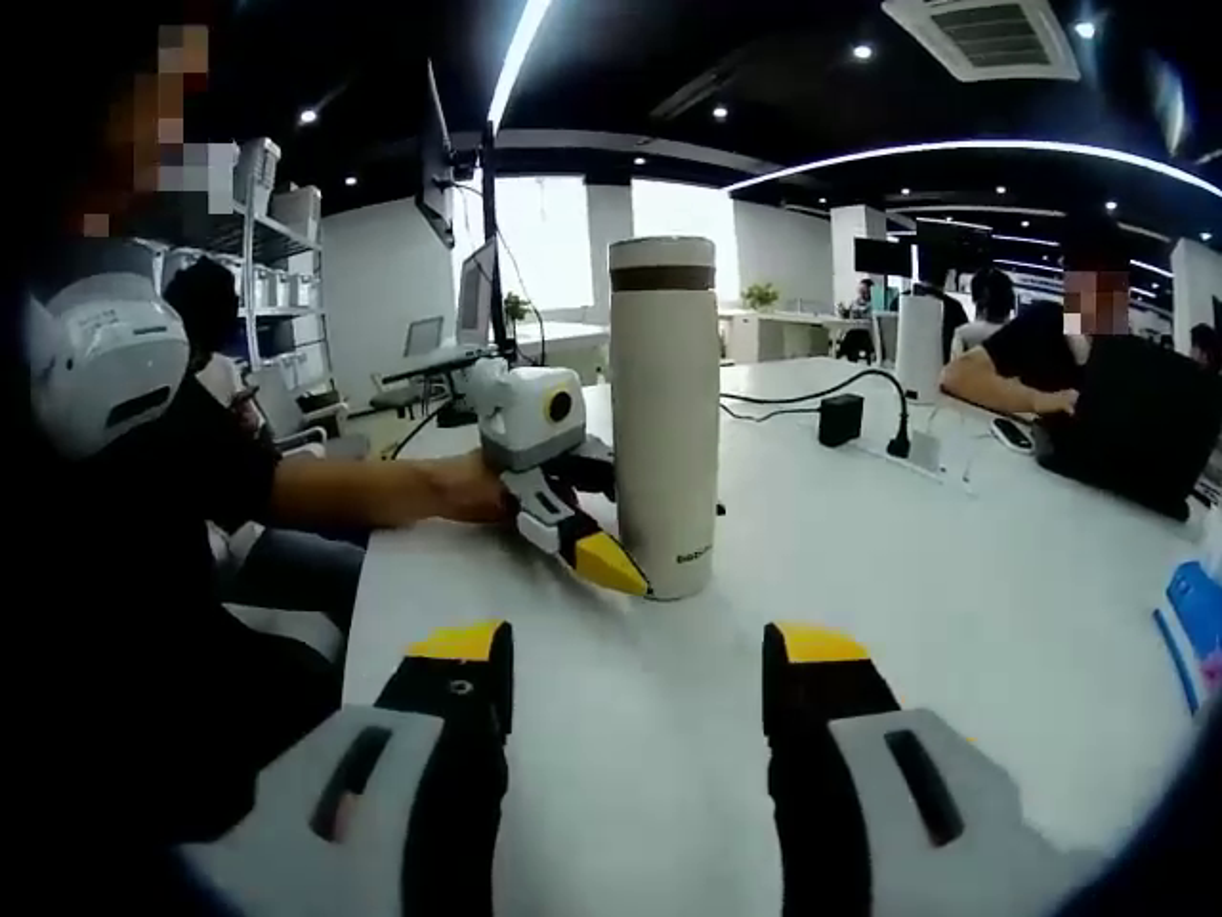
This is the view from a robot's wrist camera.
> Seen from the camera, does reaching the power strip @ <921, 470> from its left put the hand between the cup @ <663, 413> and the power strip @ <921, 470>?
yes
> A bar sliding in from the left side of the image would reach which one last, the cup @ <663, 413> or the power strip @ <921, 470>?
the power strip
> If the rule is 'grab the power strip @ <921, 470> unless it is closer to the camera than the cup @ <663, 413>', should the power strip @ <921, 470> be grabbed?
yes
